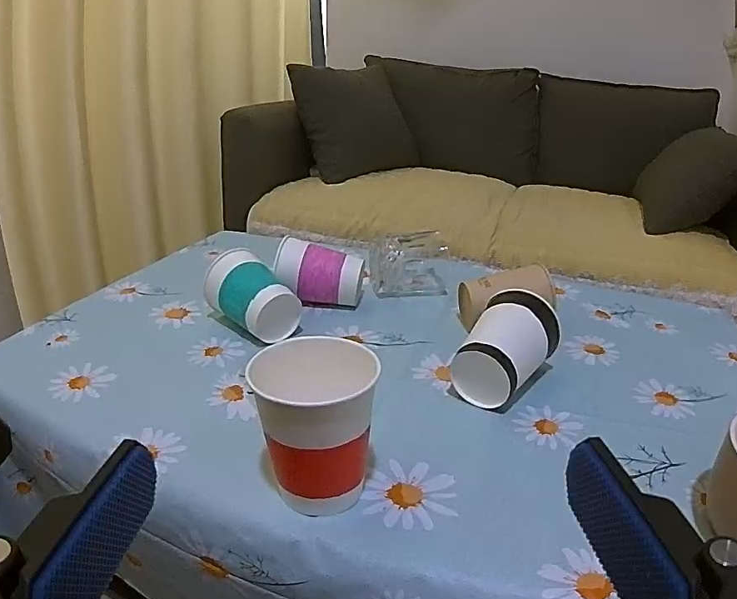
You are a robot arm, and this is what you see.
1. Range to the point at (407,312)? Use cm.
55.9 cm
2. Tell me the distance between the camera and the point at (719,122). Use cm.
124.9 cm
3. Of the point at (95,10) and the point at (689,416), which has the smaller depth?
the point at (689,416)
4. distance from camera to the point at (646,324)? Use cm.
53.5 cm
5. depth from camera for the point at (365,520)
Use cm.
28.8 cm
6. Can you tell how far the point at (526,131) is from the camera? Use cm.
136.9 cm
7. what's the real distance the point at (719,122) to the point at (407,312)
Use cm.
138.5 cm
